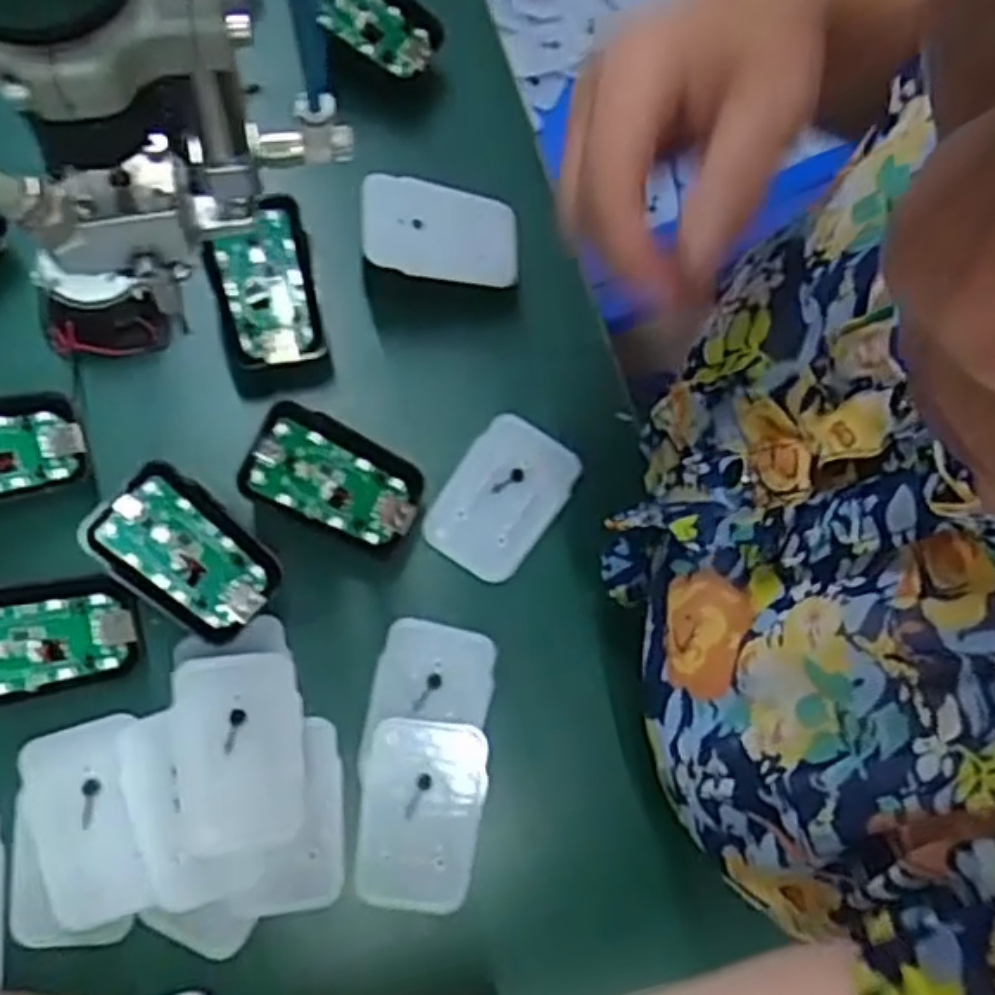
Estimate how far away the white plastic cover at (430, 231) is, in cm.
43.1
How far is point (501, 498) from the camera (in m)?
0.427
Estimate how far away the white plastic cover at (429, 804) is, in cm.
38.2
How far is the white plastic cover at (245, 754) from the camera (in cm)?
36.3
